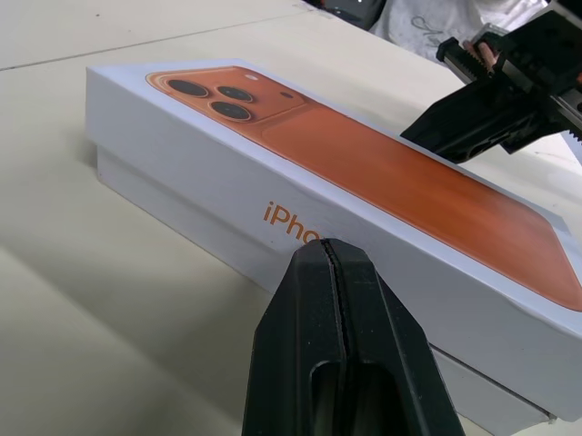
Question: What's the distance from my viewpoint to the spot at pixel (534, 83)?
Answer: 15.0 cm.

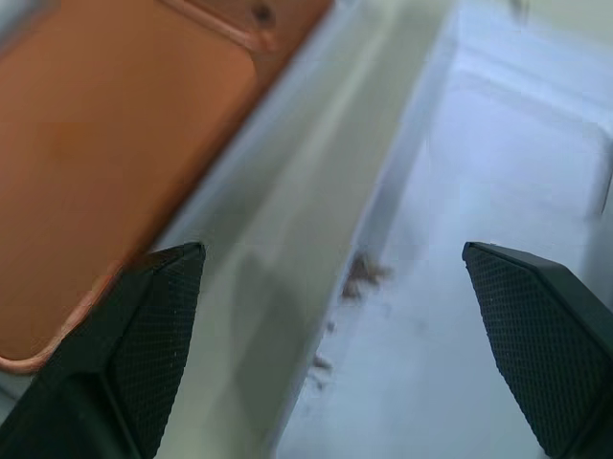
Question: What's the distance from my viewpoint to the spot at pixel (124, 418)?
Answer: 6.0 cm.

